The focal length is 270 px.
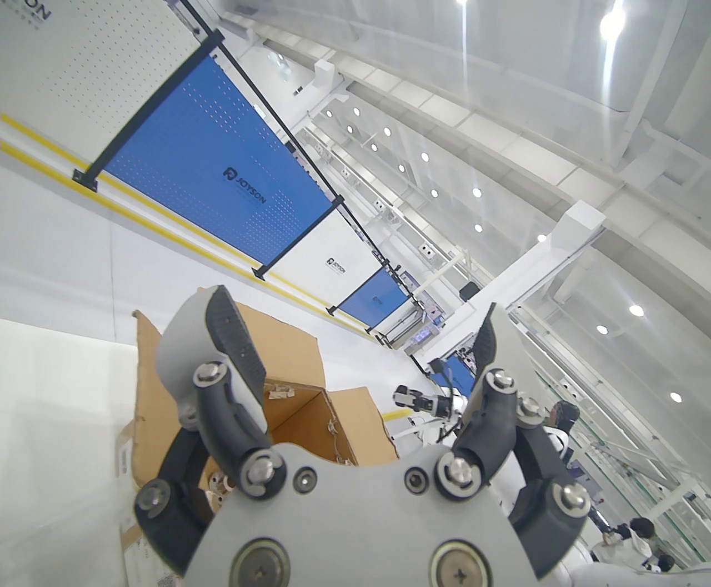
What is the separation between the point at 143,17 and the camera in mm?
1154

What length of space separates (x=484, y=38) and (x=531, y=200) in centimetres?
333.9

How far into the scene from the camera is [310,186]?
2.285 m

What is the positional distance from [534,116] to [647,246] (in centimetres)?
323.4

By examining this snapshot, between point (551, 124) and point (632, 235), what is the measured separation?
2600 mm

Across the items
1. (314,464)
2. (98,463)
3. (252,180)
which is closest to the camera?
(314,464)

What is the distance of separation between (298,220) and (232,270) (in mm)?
742

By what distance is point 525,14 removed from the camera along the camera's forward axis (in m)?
3.728

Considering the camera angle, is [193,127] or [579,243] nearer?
[193,127]

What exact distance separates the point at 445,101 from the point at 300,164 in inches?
231.81

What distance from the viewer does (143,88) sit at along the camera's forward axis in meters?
1.354

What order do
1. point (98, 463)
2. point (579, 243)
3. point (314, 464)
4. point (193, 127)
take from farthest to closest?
point (579, 243)
point (193, 127)
point (98, 463)
point (314, 464)

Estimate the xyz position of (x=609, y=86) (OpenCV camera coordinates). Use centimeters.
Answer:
(390.5, -327.8, 372.6)

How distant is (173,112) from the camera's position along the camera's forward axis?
1479mm

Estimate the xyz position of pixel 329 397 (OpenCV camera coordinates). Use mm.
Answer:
(-67, 219, 557)

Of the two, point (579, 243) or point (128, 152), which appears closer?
point (128, 152)

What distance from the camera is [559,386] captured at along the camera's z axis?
21.286ft

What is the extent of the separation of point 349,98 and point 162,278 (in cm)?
830.1

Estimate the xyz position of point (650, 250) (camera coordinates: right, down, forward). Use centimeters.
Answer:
(516.5, -77.1, 435.9)

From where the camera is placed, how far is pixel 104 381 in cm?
37.2

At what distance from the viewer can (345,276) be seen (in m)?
3.496

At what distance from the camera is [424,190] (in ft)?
24.450

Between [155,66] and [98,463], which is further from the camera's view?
[155,66]
